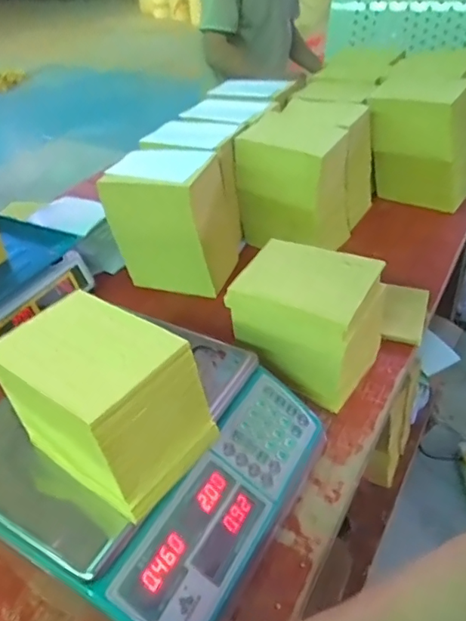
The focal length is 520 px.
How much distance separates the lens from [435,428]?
5.298 ft

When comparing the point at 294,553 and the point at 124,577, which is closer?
the point at 124,577

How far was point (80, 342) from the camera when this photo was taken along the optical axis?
18.56 inches

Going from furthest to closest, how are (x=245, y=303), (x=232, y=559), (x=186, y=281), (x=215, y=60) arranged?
(x=215, y=60), (x=186, y=281), (x=245, y=303), (x=232, y=559)

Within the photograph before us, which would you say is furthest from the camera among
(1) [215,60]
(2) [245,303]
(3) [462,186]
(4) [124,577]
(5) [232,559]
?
(1) [215,60]

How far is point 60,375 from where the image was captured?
1.463 feet

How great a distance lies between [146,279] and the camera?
89.2 cm

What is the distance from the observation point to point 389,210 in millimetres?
1025

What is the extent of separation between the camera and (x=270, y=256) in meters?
0.668

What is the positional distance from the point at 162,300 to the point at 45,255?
205mm

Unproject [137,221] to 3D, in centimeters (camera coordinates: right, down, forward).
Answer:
(-15.0, -13.9, 80.6)

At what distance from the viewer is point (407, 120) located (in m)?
1.158

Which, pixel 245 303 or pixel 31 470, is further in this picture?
pixel 245 303

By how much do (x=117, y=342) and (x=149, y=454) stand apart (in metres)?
0.104

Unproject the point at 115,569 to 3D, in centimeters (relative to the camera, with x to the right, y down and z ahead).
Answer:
(-10.2, 22.6, 45.6)

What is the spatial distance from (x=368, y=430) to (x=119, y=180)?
19.26 inches

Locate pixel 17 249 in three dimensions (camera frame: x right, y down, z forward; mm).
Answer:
(-360, -102, 861)

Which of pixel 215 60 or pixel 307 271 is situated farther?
pixel 215 60

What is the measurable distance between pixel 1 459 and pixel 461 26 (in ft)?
4.606

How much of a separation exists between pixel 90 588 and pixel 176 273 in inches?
20.30

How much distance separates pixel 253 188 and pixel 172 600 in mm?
636

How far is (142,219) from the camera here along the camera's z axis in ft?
2.629

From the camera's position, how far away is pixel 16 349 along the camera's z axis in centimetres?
47.3
